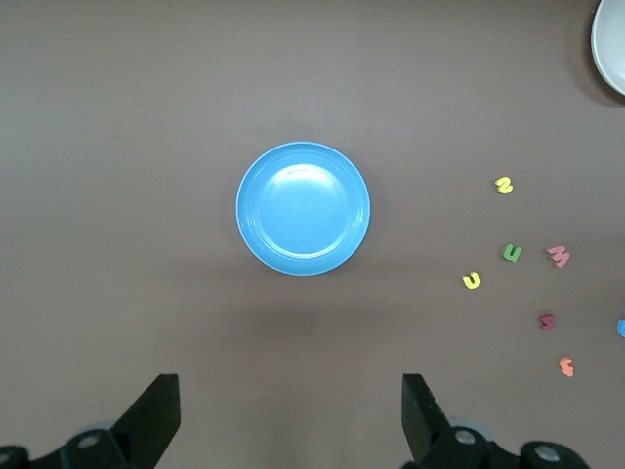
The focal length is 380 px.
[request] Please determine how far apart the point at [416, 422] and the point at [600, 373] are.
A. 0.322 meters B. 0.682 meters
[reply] B.
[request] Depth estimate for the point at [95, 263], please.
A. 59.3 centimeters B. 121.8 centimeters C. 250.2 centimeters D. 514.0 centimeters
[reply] A.
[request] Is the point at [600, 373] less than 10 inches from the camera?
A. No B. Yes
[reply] A.
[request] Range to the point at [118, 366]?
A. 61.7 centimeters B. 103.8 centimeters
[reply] A.
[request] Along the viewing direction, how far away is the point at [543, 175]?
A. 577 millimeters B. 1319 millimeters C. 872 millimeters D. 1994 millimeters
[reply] A.
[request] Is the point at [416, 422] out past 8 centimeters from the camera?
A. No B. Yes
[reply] B.
